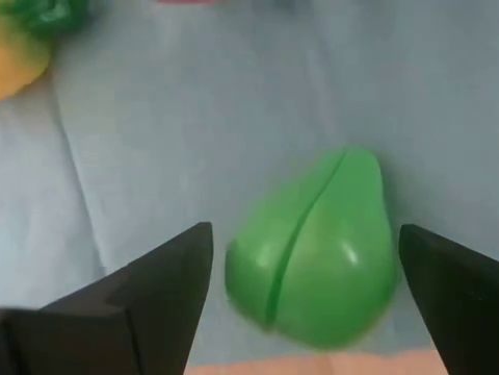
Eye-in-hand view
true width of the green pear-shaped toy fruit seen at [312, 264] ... 5.1 centimeters
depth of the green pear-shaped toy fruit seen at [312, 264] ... 9.2 centimeters
